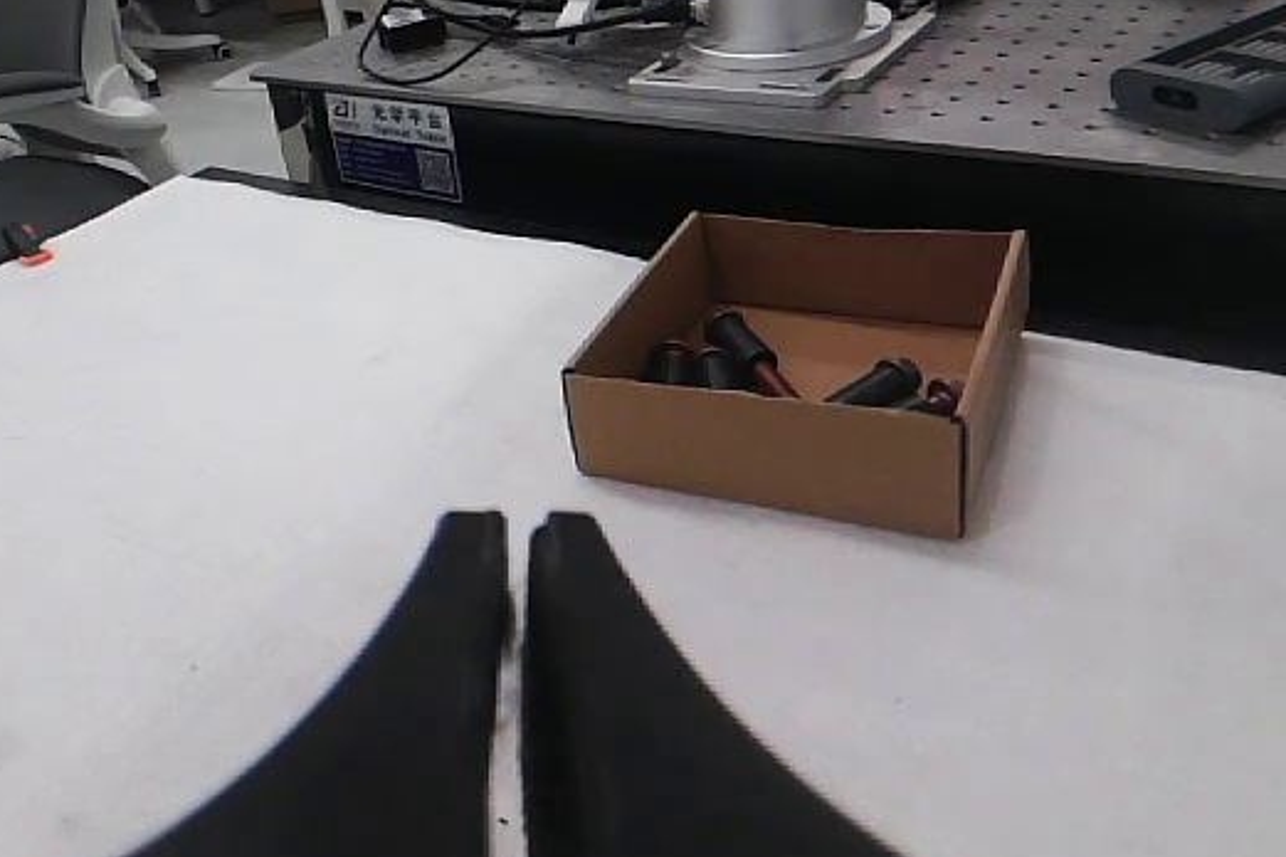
Camera distance of the box at pixel x=837, y=302? Measure in inches. No need to be exact. Answer: Around 22 inches.
Is the width of the box at pixel x=837, y=302 above 3 inches? True or false? Answer: True.
